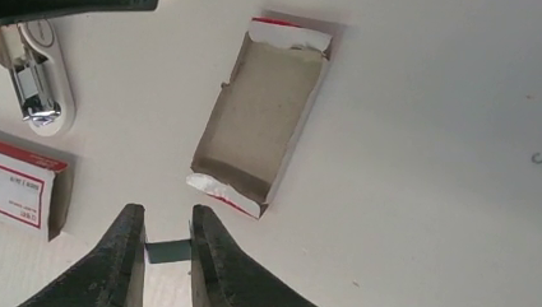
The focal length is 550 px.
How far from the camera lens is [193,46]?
0.836 ft

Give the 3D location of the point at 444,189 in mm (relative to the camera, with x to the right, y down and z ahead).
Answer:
(64, 14, 224)

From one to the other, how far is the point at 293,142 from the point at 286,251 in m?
0.048

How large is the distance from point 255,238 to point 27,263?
13.5cm

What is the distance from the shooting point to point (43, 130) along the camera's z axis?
0.904ft

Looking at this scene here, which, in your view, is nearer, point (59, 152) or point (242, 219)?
point (242, 219)

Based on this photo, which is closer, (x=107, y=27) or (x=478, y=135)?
(x=478, y=135)

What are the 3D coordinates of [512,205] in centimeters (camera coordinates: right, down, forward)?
(8.6, 1.9, 21.7)

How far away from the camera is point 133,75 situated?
26.5 cm

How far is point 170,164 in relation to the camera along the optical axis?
0.259 m

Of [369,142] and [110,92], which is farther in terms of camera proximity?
[110,92]

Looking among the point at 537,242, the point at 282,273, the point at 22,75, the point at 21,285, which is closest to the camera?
the point at 537,242

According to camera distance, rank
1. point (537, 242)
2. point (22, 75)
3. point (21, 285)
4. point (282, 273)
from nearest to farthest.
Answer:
point (537, 242) < point (282, 273) < point (22, 75) < point (21, 285)

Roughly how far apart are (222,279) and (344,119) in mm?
151

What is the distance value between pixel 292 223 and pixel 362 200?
1.22 inches

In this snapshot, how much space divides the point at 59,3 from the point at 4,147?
11.1 centimetres

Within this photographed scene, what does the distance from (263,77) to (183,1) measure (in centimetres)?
5.6

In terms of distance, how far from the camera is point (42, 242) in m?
0.282

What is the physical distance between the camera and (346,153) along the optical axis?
0.234 m

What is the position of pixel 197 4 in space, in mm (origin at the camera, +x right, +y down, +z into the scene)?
(-35, -70, 254)

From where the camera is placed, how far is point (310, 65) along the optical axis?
23.6 cm

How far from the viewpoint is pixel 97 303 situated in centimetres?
7.9

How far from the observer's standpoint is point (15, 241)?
288mm
